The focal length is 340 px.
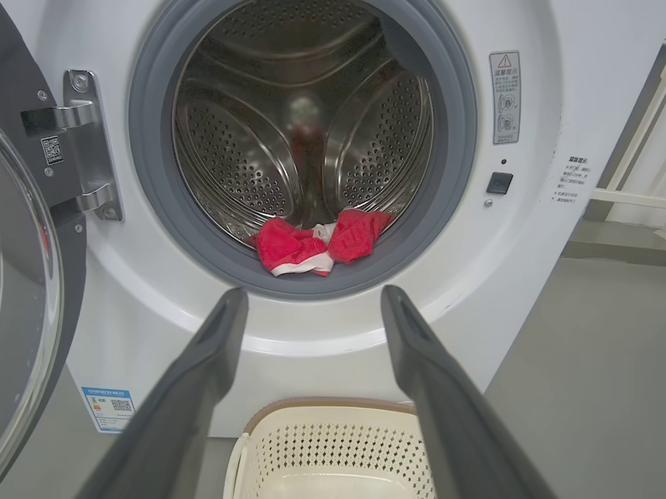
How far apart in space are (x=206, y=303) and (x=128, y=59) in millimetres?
263

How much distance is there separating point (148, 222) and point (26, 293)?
157mm

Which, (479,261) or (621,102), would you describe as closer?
(621,102)

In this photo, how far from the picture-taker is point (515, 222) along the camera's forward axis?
0.37m

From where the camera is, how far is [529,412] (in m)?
0.66

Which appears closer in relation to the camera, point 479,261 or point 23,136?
point 23,136

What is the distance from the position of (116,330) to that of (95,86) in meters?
0.27

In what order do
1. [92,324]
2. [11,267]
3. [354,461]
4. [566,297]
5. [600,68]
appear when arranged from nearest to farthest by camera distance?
[11,267], [600,68], [92,324], [354,461], [566,297]

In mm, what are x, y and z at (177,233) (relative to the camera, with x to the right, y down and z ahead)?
(-164, -17, 347)

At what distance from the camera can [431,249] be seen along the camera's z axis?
390 millimetres

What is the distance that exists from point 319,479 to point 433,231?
15.82 inches

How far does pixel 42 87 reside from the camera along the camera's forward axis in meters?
0.23

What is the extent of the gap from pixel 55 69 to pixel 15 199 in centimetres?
16.6

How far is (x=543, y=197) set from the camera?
345mm

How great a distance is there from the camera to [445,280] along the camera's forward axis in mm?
409

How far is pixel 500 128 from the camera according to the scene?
32.3cm

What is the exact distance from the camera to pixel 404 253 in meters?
0.39

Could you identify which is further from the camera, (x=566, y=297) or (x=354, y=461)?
(x=566, y=297)

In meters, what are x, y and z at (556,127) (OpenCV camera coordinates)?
(0.204, -0.112, 0.312)

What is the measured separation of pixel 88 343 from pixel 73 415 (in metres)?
0.23

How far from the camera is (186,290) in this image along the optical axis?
1.265 feet

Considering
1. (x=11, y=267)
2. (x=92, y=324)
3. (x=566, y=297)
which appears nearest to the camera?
(x=11, y=267)

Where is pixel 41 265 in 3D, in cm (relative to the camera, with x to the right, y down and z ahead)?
(-16.7, 1.0, 18.1)
